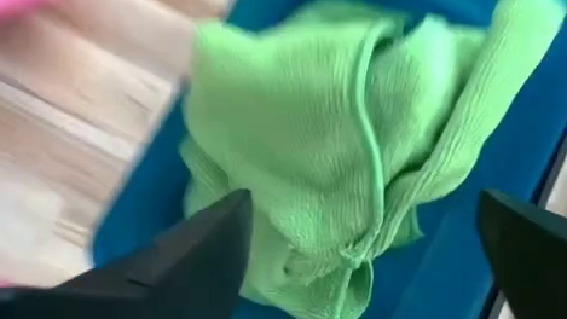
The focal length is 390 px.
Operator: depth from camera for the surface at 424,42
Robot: roughly 150 mm
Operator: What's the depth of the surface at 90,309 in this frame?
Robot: roughly 49 mm
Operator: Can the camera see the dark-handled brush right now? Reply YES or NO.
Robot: NO
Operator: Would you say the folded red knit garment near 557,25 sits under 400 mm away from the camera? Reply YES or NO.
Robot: not in frame
